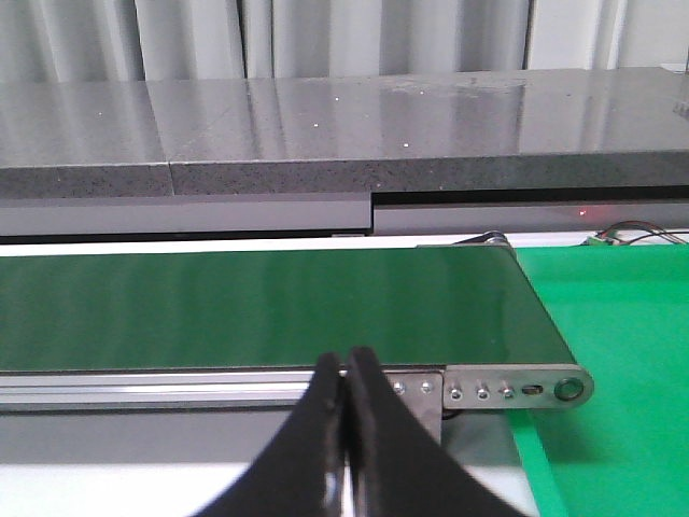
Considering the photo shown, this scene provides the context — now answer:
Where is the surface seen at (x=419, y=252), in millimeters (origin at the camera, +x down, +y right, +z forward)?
(4, 56, 415)

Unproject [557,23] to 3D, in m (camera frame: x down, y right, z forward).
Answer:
(-0.408, 0.380, 0.969)

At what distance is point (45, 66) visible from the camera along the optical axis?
104.3 cm

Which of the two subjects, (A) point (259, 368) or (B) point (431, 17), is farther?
(B) point (431, 17)

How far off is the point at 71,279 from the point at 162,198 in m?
0.209

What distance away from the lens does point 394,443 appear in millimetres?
77

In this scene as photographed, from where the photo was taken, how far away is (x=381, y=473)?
0.070 meters

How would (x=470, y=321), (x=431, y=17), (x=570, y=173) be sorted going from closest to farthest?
(x=470, y=321)
(x=570, y=173)
(x=431, y=17)

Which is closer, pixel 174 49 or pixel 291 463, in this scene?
pixel 291 463

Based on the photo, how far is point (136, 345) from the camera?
32.5cm

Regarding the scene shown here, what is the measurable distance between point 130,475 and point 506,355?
0.235 meters

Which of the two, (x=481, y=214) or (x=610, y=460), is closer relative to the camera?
(x=610, y=460)

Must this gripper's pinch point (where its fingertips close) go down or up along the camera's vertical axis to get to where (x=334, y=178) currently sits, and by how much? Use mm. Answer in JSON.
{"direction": "up", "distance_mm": 106}

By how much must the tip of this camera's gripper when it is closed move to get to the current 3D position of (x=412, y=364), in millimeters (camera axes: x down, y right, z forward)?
(34, 35, 178)

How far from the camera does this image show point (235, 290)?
0.377m

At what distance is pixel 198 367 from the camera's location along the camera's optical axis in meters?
0.303

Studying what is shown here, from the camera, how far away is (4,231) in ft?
2.011

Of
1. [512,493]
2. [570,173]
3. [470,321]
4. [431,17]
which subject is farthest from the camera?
[431,17]

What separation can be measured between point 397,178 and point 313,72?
0.526 m

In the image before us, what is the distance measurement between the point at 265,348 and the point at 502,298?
0.521ft

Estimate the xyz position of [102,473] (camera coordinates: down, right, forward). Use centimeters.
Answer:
(13.8, -15.0, 32.5)

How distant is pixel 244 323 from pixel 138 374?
0.069 metres

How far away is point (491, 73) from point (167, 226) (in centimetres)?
67.5

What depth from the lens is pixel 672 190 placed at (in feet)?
1.868

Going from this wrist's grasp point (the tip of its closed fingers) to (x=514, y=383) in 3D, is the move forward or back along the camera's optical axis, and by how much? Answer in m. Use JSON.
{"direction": "forward", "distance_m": 0.172}

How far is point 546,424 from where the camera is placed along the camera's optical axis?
33.6 cm

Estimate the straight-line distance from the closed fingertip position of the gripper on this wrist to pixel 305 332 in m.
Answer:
0.214
